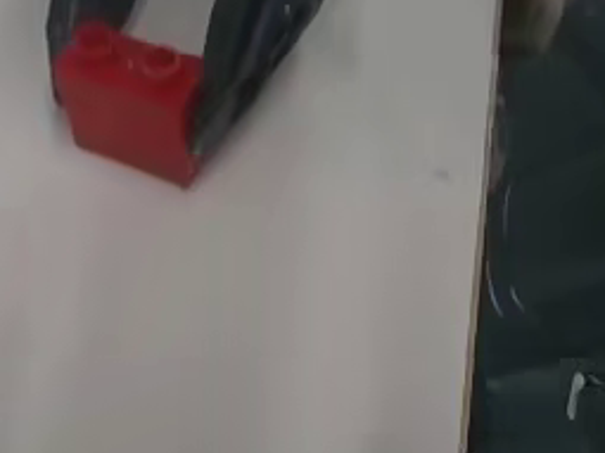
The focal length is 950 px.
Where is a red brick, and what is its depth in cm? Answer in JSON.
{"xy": [129, 100], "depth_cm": 21.2}
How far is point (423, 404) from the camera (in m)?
0.204
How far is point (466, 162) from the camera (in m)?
0.231
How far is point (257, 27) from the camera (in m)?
0.203
